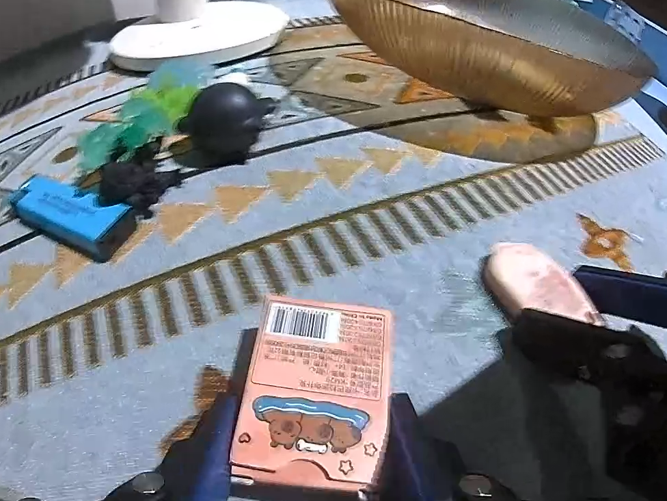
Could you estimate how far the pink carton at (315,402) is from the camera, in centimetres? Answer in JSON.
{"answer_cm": 10.8}

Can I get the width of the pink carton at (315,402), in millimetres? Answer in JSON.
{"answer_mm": 38}

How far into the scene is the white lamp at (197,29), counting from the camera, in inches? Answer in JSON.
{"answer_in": 11.7}

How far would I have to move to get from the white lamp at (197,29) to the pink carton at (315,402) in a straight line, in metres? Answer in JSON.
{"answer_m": 0.330}

